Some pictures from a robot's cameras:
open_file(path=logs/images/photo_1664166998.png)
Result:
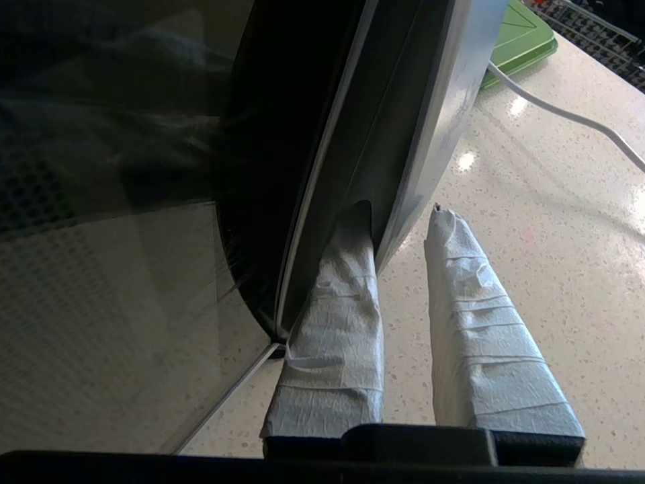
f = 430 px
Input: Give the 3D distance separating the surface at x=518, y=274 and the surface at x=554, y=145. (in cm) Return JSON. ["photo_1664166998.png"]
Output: {"answer_cm": 15.5}
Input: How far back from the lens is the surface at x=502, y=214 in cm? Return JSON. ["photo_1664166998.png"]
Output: {"answer_cm": 33.9}
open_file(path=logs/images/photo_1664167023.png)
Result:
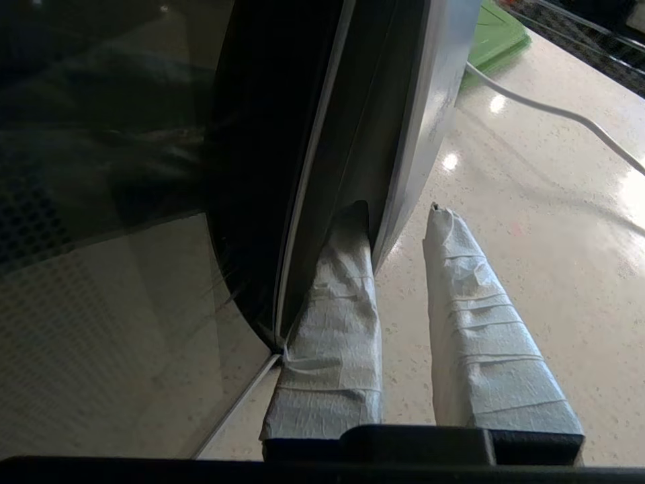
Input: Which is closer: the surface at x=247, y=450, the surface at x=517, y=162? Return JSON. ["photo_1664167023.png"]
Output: {"answer": "surface at x=247, y=450"}
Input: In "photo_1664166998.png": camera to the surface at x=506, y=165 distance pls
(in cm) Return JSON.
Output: {"answer_cm": 36.1}
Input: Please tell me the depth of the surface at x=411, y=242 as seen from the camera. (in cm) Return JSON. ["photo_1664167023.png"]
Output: {"answer_cm": 31.6}
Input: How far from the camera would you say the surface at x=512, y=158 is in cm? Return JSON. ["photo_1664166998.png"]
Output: {"answer_cm": 36.7}
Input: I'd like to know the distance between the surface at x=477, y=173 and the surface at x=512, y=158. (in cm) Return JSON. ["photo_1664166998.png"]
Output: {"answer_cm": 4.3}
